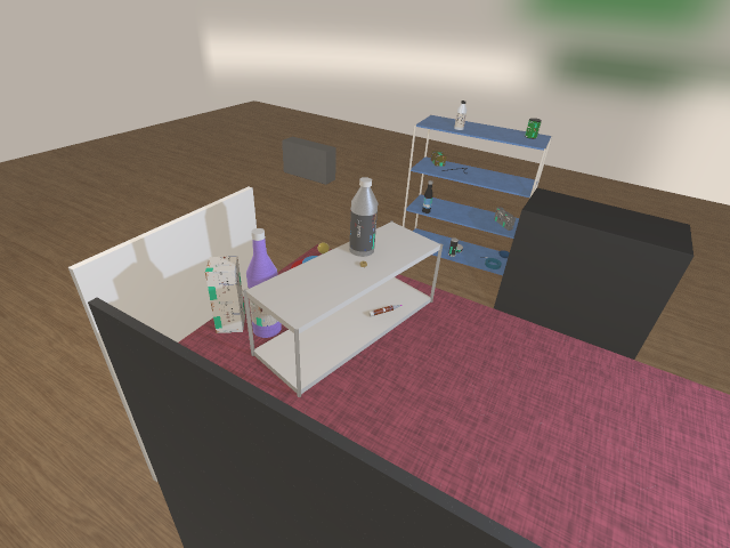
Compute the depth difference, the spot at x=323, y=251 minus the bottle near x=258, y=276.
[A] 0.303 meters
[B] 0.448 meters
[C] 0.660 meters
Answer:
B
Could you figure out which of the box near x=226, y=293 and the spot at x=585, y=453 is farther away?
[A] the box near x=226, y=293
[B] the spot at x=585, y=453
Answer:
A
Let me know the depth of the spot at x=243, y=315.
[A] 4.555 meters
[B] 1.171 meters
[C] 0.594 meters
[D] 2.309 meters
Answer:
B
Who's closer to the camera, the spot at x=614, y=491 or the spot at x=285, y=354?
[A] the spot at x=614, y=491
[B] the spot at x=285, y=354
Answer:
A
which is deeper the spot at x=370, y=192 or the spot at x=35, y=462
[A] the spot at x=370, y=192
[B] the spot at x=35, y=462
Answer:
B
